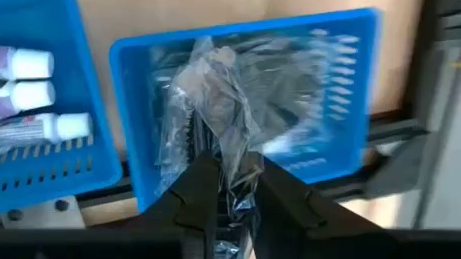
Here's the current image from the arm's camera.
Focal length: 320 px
end effector lateral offset to the blue tray near 21,14 - 11.7 centimetres left
measured fingertip distance to the white cap near 32,63 - 14.7 centimetres
camera-to-blue tray near 21,14 distance - 19.7 centimetres
